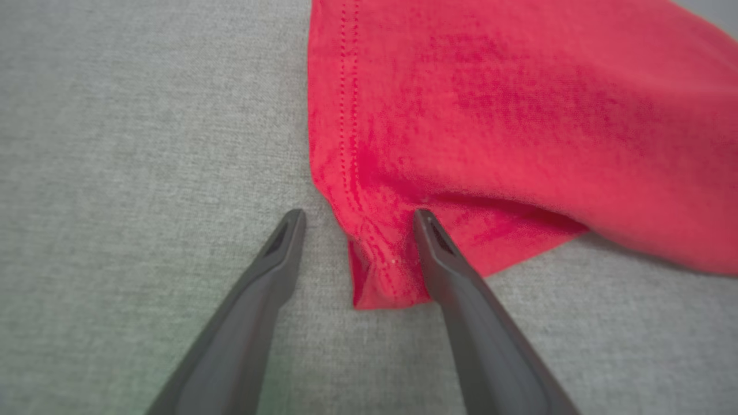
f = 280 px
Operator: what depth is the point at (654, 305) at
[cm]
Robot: Approximately 9.6 cm
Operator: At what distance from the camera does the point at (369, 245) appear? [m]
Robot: Approximately 0.090 m
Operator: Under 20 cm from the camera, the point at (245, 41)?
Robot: Yes
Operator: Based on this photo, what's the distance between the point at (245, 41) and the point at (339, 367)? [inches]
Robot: Approximately 5.6 in
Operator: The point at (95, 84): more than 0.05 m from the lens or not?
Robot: Yes
